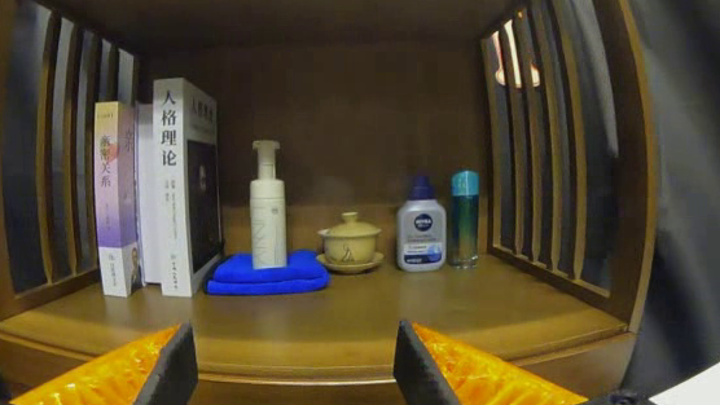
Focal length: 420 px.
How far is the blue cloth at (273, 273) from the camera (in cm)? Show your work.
Real span ≈ 12.5 cm
Edge pixels: (212, 277), (325, 270)
Span in the image = sqrt((325 - 212)^2 + (277 - 270)^2) = 113 px
Distance = focal length * real span / span in the image = 420 * 12.5 / 113 = 46.5 cm
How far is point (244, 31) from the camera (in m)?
0.561
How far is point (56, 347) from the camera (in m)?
0.270
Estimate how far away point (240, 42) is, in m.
0.604
